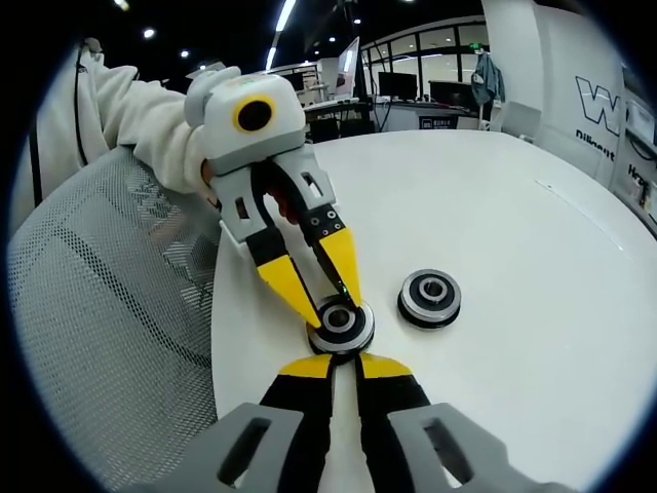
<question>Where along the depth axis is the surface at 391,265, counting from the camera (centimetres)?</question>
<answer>Around 18.0 centimetres.</answer>
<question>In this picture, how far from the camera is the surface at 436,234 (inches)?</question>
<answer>I'd estimate 8.1 inches.</answer>
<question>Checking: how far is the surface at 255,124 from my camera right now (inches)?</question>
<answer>Close to 4.5 inches.</answer>
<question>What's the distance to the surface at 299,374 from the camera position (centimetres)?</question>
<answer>Somewhere near 7.7 centimetres.</answer>
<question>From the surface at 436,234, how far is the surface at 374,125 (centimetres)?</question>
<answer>Around 244.2 centimetres.</answer>
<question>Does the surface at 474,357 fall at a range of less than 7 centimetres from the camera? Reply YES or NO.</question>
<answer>NO</answer>
